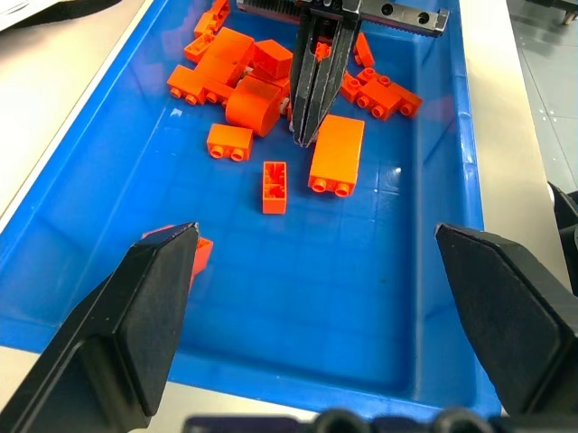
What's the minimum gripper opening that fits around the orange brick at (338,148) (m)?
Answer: 0.029 m.
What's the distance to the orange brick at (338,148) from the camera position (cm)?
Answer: 23.0 cm.
